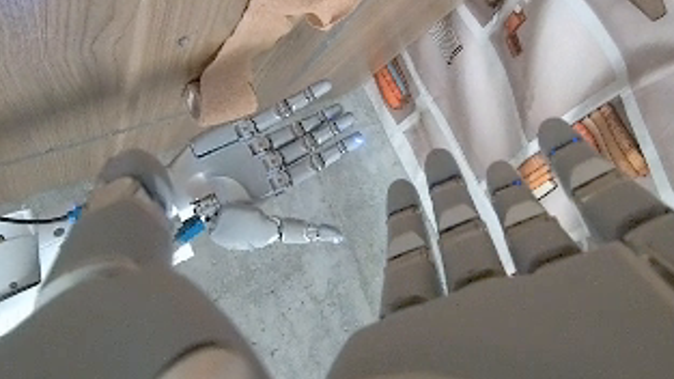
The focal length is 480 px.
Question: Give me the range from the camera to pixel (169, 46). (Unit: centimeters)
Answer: Close to 49.5 cm.

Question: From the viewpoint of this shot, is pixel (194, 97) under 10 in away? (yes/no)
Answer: No

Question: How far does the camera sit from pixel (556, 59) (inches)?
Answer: 25.6 in from the camera.

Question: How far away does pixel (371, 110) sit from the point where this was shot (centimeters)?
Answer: I'd estimate 111.4 cm.

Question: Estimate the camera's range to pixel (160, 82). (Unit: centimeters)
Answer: It's about 57.8 cm away.

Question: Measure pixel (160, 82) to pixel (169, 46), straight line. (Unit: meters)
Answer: Around 0.092 m.

